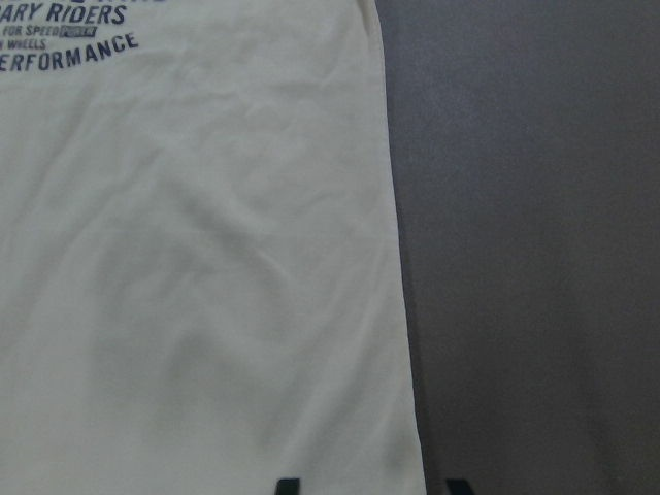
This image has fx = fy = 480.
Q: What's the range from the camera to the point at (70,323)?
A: 198 mm.
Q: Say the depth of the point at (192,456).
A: 183 mm.
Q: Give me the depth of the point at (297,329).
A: 198 mm.
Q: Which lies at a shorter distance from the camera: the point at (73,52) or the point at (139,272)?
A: The point at (139,272).
